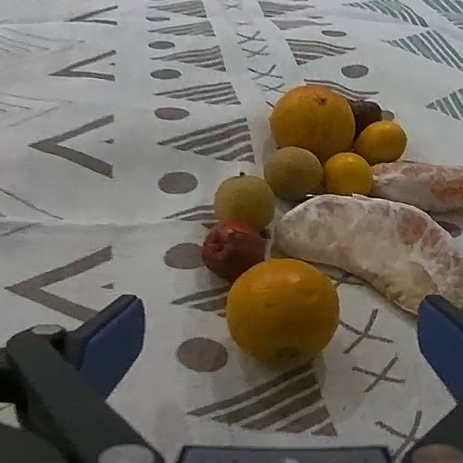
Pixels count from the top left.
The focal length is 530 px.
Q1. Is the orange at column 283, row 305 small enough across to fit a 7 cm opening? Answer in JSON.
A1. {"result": true}

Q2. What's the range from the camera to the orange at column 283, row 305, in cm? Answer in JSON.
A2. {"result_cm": 17.1}

